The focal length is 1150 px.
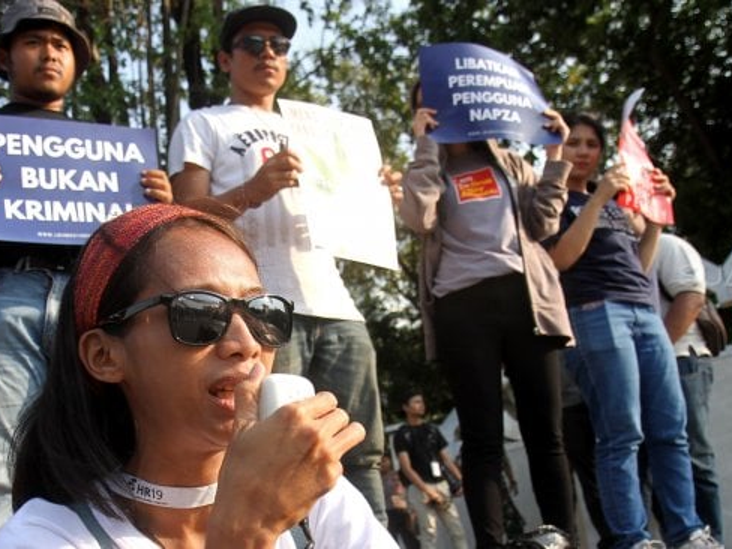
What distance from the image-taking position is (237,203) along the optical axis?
3838 millimetres

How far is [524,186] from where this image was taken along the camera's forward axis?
4.80 m

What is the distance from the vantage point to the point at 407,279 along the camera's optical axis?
29263mm

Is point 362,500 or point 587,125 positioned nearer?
point 362,500

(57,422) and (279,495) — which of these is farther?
(57,422)

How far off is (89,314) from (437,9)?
17343 mm

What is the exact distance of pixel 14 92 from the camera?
3984 mm

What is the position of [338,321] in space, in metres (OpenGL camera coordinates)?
(-0.10, -0.17, -4.03)

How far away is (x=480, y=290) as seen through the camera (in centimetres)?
449

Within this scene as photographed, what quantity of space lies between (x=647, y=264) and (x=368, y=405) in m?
2.01

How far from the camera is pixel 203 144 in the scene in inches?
164

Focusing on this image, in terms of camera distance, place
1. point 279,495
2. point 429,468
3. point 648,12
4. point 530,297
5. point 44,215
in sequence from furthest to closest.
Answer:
point 648,12
point 429,468
point 530,297
point 44,215
point 279,495

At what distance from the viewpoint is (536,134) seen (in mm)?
5028

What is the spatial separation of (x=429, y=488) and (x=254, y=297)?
414 inches

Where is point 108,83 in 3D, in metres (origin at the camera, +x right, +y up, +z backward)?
(-2.94, 2.19, -13.29)

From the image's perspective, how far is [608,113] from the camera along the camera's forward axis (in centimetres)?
1946

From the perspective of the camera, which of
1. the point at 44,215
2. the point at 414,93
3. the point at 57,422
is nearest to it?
the point at 57,422

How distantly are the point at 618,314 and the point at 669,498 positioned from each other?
0.77m

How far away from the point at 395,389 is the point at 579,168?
96.5ft

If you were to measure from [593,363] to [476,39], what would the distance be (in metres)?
14.2

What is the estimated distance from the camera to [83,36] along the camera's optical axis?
13.4 feet

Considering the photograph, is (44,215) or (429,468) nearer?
(44,215)

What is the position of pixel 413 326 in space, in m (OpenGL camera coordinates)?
(1.44, -1.57, -35.04)
